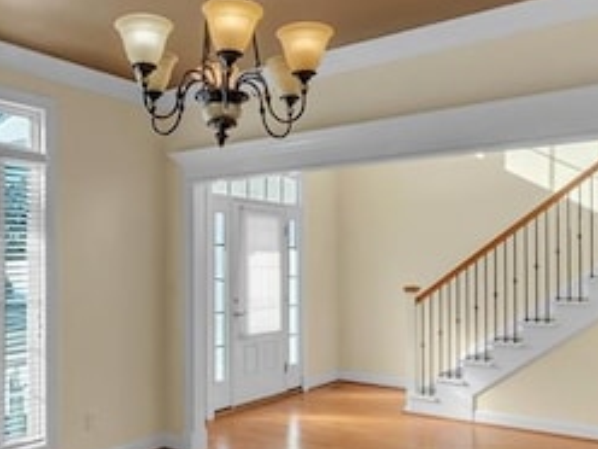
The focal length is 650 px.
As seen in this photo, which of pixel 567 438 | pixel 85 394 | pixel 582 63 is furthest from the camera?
pixel 567 438

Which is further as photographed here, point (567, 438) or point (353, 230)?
point (353, 230)

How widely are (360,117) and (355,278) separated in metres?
4.00

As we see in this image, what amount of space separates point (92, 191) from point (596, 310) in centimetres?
411

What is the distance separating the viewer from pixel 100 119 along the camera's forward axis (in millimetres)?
4406

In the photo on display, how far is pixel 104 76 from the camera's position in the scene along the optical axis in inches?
172

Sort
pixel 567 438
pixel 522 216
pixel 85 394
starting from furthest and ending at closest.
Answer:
pixel 522 216, pixel 567 438, pixel 85 394

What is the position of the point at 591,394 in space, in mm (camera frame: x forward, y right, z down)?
(5614, 2366, 1419)

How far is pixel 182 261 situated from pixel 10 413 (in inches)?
64.3

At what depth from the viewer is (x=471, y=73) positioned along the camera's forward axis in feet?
12.2

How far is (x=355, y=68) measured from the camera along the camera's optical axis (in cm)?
409

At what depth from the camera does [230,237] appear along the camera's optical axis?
6.22 meters

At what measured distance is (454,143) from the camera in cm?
371

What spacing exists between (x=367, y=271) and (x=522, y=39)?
4429 millimetres

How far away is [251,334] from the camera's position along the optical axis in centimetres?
645

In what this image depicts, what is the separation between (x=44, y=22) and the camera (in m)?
3.49

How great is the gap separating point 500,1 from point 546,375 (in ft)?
11.5

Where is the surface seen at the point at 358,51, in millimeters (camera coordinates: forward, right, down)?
(4056, 325, -1022)

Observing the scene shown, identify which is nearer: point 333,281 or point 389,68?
point 389,68

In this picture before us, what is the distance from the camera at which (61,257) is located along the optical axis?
13.4 feet

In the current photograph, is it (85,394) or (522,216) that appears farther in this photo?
(522,216)

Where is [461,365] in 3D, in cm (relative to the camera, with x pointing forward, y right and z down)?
(625, 148, 134)

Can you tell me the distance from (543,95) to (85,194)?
2.80m
